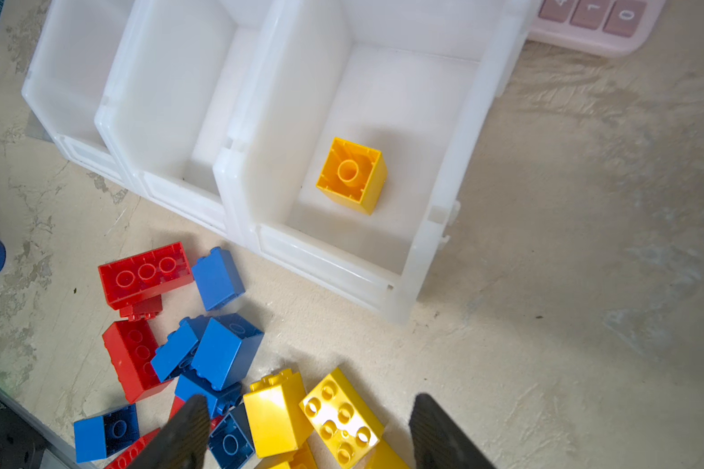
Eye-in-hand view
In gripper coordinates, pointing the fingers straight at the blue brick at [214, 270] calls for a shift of 0.076 meters to the left and 0.044 meters down.
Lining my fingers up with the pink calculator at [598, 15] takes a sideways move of 0.165 meters to the right.
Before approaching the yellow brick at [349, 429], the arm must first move 0.027 meters to the right and 0.100 meters down.
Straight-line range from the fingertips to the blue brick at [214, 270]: 0.176 meters.
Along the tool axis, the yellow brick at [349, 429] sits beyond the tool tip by 0.062 meters.
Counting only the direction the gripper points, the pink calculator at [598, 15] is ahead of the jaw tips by 0.143 meters.
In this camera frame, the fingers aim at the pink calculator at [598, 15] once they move up.
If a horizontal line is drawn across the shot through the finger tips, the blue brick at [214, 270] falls above it.
